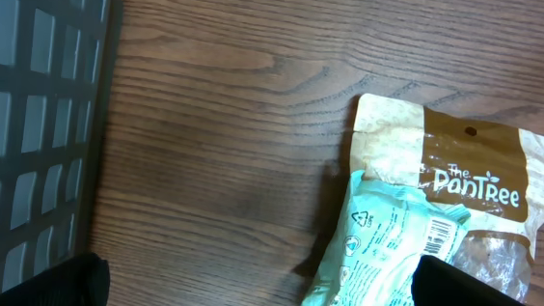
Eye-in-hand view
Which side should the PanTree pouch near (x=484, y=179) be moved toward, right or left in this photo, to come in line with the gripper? Left
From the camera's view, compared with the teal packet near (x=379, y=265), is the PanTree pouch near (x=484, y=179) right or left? Right
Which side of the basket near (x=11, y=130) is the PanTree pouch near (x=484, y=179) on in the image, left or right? Right
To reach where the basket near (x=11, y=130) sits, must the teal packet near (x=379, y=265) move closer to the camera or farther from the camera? Closer
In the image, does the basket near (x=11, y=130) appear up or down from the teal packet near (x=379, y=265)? Up
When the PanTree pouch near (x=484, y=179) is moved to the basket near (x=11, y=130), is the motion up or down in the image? Up
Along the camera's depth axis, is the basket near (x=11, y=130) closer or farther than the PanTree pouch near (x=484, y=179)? Closer
